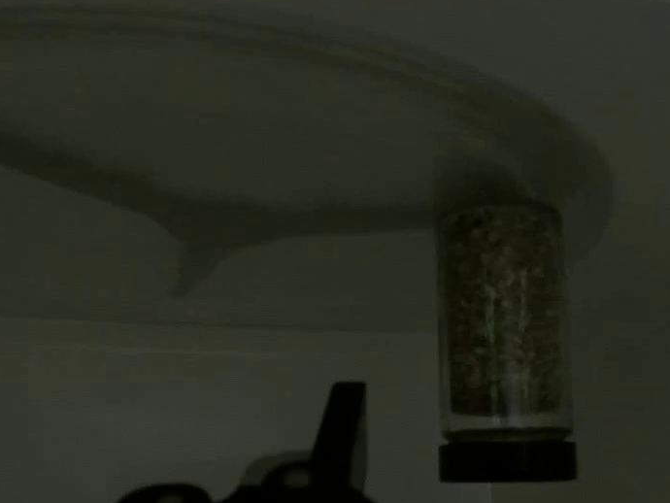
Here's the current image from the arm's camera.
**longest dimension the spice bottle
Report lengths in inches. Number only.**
3.3

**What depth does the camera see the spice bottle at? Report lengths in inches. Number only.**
8.6

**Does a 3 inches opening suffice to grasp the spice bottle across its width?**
Yes

